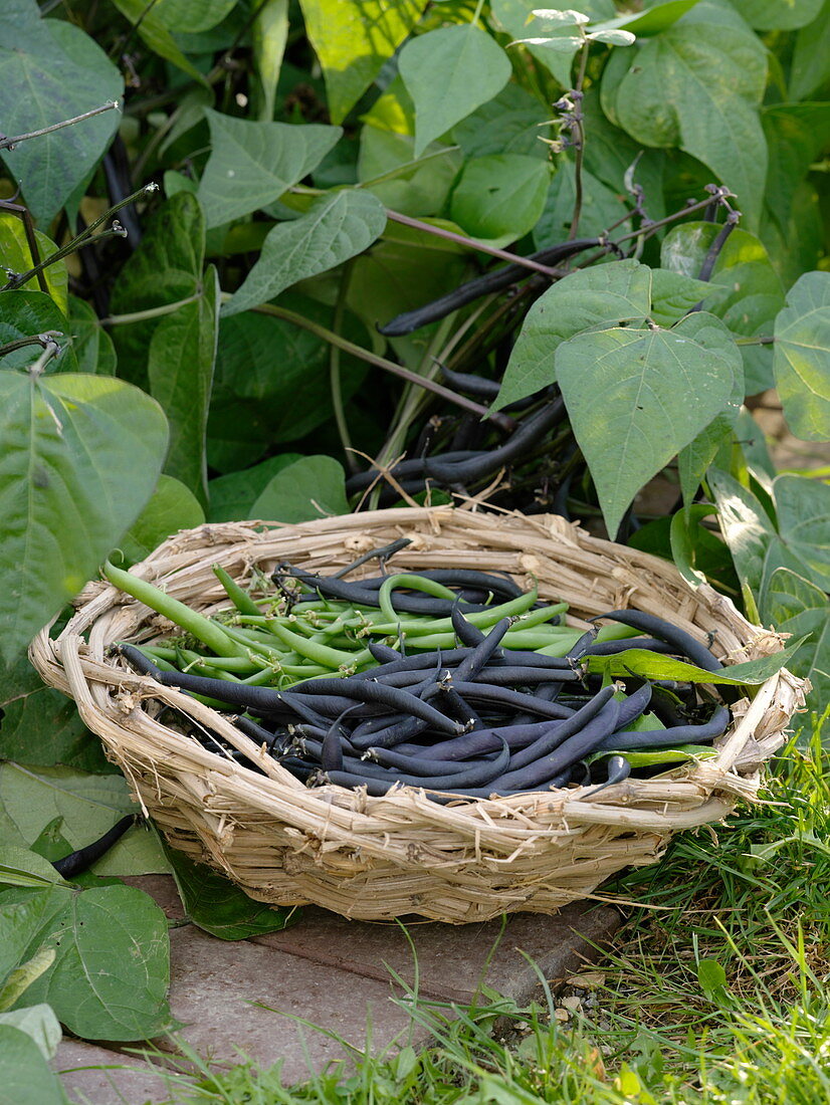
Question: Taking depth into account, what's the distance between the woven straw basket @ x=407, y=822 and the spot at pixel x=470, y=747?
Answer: 68 millimeters

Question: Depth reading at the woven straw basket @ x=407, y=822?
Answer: 635 millimeters

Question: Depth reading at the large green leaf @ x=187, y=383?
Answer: 930 millimeters

